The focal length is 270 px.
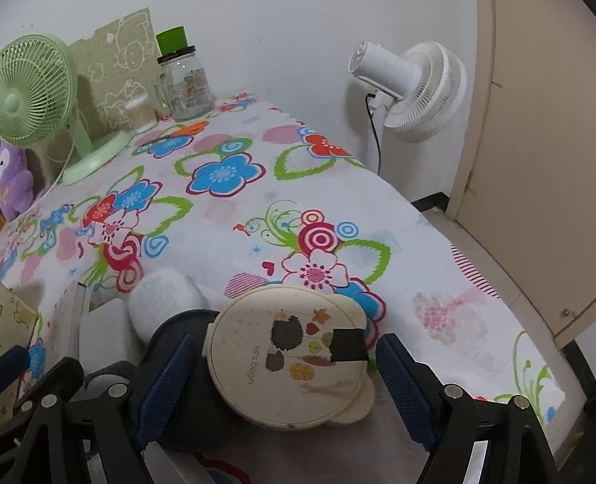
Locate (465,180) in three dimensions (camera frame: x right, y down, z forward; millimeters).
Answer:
(762, -293, 1014)

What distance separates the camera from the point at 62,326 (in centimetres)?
11.6

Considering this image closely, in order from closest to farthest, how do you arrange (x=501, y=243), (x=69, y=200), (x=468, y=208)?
(x=69, y=200) → (x=501, y=243) → (x=468, y=208)

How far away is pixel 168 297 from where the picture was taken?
0.434 ft

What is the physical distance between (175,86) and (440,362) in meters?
0.520

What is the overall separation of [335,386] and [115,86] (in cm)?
66.5

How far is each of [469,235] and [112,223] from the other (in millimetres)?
1372

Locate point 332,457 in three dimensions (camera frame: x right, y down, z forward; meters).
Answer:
(0.017, 0.094, 0.088)

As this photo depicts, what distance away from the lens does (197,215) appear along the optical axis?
0.704ft

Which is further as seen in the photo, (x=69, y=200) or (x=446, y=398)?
(x=69, y=200)

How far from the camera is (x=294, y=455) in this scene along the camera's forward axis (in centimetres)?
9.0

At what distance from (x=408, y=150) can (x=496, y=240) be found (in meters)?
0.586

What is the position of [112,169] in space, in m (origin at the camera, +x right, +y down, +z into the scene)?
(-0.294, -0.125, 0.340)

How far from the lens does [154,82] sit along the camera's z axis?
0.453 meters

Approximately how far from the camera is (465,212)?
3.561 ft

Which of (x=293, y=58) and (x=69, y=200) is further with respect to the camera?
(x=293, y=58)

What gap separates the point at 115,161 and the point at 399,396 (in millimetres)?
490

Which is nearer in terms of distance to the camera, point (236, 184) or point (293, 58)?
point (236, 184)

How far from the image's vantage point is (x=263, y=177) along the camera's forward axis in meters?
0.244

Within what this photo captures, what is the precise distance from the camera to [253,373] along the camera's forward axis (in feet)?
0.332

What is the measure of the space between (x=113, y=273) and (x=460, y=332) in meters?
0.252

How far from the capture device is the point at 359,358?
4.43 inches

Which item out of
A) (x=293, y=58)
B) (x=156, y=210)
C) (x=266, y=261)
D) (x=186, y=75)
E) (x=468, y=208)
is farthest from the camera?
(x=468, y=208)
